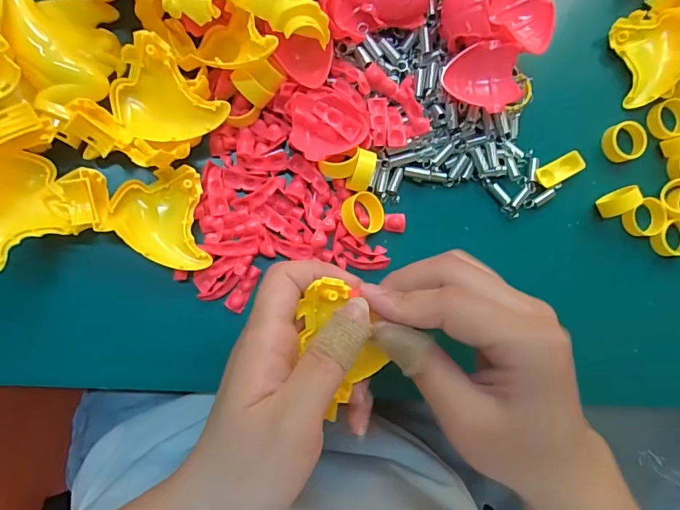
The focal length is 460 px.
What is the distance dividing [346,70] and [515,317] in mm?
172

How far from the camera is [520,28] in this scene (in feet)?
0.88

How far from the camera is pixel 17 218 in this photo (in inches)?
9.28

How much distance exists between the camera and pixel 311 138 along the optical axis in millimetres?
271

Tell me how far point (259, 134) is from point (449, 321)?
0.16 metres

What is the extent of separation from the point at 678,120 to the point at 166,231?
0.35 m

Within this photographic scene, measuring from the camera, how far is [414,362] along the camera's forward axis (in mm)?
209

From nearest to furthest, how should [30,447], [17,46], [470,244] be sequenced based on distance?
[17,46] → [470,244] → [30,447]

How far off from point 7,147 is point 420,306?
0.707ft

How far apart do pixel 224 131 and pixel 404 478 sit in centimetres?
27.0

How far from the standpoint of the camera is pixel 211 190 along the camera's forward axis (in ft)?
0.88

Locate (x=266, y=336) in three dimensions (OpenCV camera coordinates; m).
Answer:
(-0.033, 0.037, 0.205)

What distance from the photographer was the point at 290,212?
27.7 cm

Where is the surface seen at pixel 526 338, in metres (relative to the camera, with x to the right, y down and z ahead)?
(0.079, 0.035, 0.193)

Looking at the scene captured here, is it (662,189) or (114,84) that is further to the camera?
(662,189)

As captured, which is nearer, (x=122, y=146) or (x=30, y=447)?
(x=122, y=146)

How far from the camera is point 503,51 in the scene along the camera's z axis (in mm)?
264

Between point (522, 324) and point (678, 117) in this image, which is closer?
point (522, 324)

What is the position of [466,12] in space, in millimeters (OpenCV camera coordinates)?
(72, -138, 260)

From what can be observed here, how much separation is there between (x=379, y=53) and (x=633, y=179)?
0.20 meters

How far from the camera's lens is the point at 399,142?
27.3cm

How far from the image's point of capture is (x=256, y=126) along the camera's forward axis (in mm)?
272

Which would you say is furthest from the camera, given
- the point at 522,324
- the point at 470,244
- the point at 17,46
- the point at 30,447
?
the point at 30,447
